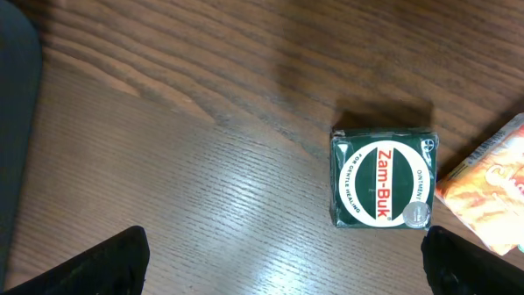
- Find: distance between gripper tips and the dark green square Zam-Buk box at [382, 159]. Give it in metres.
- Around 0.101 metres, I'd say.
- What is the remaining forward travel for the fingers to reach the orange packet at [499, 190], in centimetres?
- Estimated 6.7 centimetres.
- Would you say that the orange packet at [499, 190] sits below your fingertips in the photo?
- No.
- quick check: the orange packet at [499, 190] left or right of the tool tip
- Right, judging by the image.
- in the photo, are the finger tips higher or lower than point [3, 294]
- In the photo, the finger tips appear higher than point [3, 294].
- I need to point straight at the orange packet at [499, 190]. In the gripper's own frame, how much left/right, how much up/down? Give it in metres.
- You'd move 0.129 metres right and 0.026 metres down.
